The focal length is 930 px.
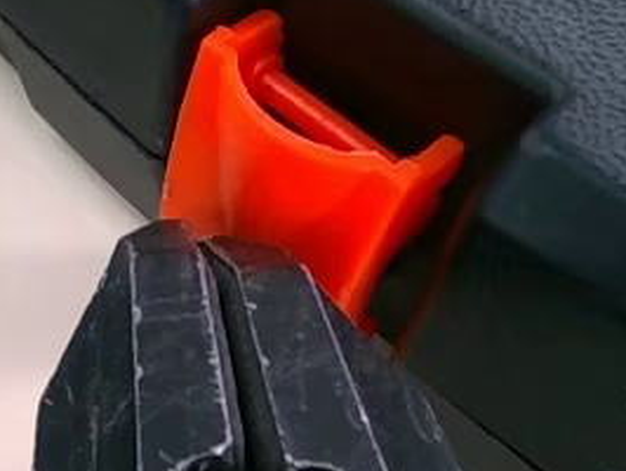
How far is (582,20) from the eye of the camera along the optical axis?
0.313 feet

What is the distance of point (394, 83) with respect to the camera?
9.9cm

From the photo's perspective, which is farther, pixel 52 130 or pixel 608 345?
pixel 52 130

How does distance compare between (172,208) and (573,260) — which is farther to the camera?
(172,208)

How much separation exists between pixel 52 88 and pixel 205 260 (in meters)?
0.059

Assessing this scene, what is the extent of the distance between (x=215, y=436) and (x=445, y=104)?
0.047 metres

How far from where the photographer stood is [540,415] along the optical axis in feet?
0.326

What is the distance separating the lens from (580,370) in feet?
0.303

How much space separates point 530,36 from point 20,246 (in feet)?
0.305

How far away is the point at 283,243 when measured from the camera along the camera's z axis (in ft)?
0.330

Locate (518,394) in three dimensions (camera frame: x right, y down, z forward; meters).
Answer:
(0.020, 0.016, 0.100)

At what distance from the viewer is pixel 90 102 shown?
0.427 ft

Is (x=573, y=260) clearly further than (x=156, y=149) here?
No

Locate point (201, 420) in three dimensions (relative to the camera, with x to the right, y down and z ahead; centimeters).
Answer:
(-0.8, 1.3, 6.4)

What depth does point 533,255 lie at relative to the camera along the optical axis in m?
0.089

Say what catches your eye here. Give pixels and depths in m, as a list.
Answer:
- orange latch (297,175): 0.095 m

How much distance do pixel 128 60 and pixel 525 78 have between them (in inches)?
1.88

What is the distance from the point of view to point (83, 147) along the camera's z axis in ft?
0.480
